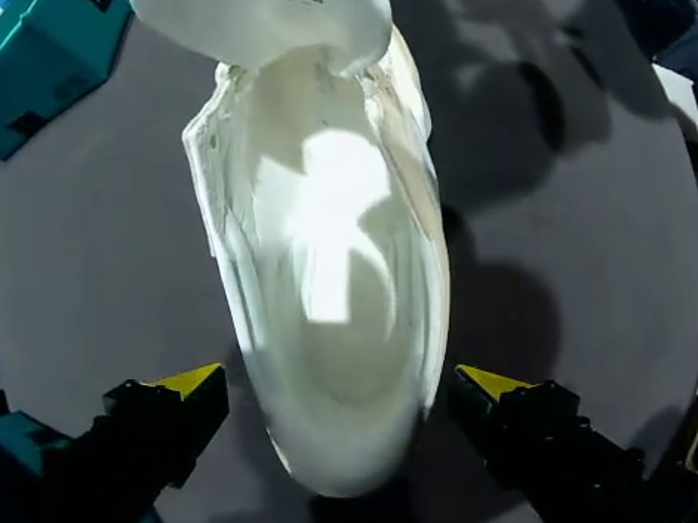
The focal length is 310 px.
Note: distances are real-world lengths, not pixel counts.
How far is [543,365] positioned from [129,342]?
313 millimetres

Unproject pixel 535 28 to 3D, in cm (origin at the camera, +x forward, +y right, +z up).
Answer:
(18.4, 16.5, 20.8)

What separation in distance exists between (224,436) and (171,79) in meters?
0.298

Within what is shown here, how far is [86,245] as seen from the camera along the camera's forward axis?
21.2 centimetres

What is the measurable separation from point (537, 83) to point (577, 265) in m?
0.143

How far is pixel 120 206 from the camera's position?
8.23 inches

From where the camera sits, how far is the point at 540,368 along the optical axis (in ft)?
0.579

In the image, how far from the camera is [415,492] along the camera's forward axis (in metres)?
0.181

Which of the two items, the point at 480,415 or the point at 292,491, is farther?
the point at 292,491

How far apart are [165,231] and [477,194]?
0.220 meters

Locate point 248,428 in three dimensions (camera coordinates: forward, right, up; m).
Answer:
(0.194, -0.073, -0.120)

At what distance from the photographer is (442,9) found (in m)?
0.192

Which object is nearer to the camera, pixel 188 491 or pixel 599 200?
pixel 599 200

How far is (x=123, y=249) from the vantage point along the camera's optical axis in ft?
0.680

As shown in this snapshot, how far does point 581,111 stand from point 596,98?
31 millimetres

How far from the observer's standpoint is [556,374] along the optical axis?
175 mm

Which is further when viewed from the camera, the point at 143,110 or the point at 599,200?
the point at 143,110

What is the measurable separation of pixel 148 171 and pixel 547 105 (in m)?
0.316

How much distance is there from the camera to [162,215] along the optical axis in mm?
205

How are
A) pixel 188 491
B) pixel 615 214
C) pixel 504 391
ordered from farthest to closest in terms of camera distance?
1. pixel 188 491
2. pixel 615 214
3. pixel 504 391

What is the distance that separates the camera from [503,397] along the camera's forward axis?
0.236 feet

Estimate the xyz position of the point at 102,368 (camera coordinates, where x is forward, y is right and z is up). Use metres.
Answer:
(0.207, -0.224, -0.097)

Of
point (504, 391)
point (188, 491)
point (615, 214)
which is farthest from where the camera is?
point (188, 491)
